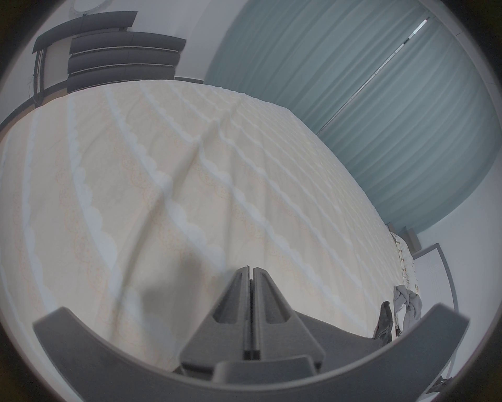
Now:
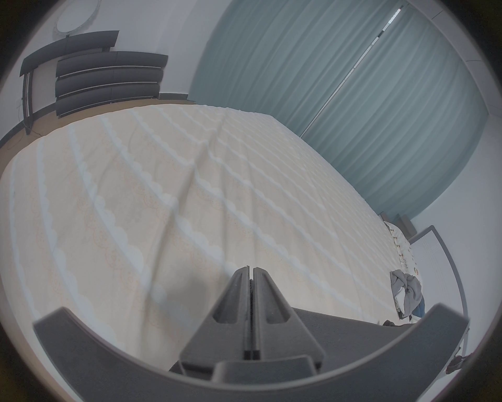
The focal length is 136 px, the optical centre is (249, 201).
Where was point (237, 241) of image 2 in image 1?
[243, 242]
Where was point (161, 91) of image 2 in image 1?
[176, 75]
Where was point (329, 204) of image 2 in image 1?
[344, 207]
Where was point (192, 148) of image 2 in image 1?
[200, 125]
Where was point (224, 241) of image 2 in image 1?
[227, 240]
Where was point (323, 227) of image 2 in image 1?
[338, 233]
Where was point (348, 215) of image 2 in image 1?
[361, 222]
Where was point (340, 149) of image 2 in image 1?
[355, 152]
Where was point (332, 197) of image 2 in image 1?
[347, 201]
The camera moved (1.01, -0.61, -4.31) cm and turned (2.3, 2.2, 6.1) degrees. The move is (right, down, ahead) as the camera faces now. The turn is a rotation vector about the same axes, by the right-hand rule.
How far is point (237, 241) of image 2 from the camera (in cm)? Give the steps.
Same point in image 1: (243, 242)
Lens distortion: small
Corrected for the turn = (243, 242) rotated by (-2.3, -2.2, -6.1) degrees = (242, 249)
Disparity in y = 249 - 241 = 8 px, too small to triangulate
Depth by eye ≈ 18.3 cm
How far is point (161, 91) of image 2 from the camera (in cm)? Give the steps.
Same point in image 1: (176, 75)
Lens distortion: too large to triangulate
Depth by eye ≈ 122.2 cm
